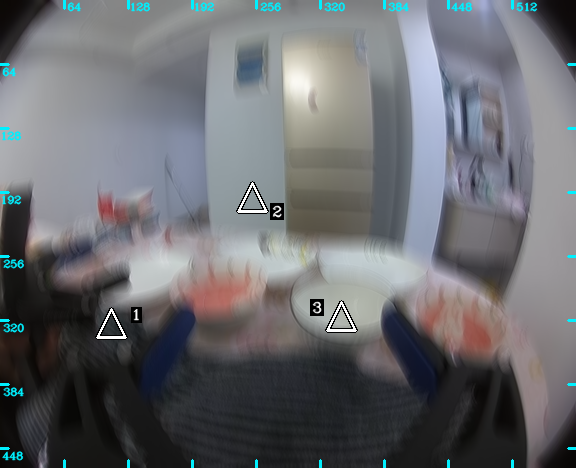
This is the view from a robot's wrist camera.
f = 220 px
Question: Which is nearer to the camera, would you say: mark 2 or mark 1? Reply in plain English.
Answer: Mark 1 is nearer.

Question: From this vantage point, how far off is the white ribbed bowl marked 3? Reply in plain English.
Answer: It's about 254 millimeters away.

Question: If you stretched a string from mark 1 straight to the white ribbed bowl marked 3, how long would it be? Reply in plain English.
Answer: My estimate is 288 millimeters.

